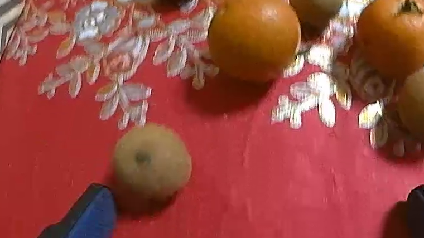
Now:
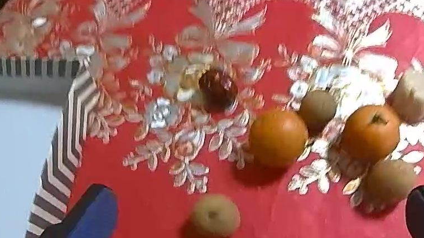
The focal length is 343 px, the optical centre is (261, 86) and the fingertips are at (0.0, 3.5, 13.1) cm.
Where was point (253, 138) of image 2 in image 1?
[215, 36]
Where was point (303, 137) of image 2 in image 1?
[294, 34]
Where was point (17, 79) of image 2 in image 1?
out of view
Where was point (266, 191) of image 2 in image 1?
[237, 121]
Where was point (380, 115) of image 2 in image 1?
[412, 2]
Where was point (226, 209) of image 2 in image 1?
[165, 151]
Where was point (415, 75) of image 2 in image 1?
out of view
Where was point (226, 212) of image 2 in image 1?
[164, 155]
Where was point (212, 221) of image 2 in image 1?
[142, 169]
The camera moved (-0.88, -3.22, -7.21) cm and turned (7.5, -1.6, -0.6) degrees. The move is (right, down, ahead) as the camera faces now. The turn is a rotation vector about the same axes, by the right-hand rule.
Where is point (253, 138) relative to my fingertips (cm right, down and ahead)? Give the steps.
Same point in image 1: (215, 36)
Lens distortion: small
With the camera's turn undone = (215, 36) rotated by (-7.5, 1.6, 0.6) degrees = (225, 81)
Parallax in y = 81 − 138 = -57 px
Pixels from centre = 81 − 86 = -5 px
Depth = (focal length × move down − pixels from centre × move ahead) ÷ parallax = (343 × (-3.22) − (-5) × (-7.21)) ÷ (-57) = (-1104.46 − 36.05) ÷ (-57) = -1140.51 ÷ (-57) = 20.0 cm
Right of the camera = (x − centre x) × depth ÷ focal length = (253 − 261) × 20.0 ÷ 343 = -0.5 cm
Down from the camera = (y − centre y) × depth ÷ focal length = (138 − 86) × 20.0 ÷ 343 = 3.0 cm
Offset = (right, down, depth) − fingertips = (-0.5, 3.0, 20.0) − (0.0, 3.5, 13.1) = (-0.5, -0.5, 6.9) cm
Between the fingers? no
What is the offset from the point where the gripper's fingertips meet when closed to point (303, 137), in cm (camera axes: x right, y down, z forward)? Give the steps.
Same point in image 1: (294, 34)
Lens distortion: small
With the camera's turn undone = (294, 34) rotated by (-7.5, 1.6, 0.6) degrees = (304, 80)
Parallax in y = 80 − 137 = -57 px
Pixels from centre = 80 − 86 = -6 px
Depth = (focal length × move down − pixels from centre × move ahead) ÷ parallax = (343 × (-3.22) − (-6) × (-7.21)) ÷ (-57) = (-1104.46 − 43.26) ÷ (-57) = -1147.72 ÷ (-57) = 20.1 cm
Right of the camera = (x − centre x) × depth ÷ focal length = (303 − 261) × 20.1 ÷ 343 = 2.5 cm
Down from the camera = (y − centre y) × depth ÷ focal length = (137 − 86) × 20.1 ÷ 343 = 3.0 cm
Offset = (right, down, depth) − fingertips = (2.5, 3.0, 20.1) − (0.0, 3.5, 13.1) = (2.5, -0.5, 7.0) cm
Between the fingers? no
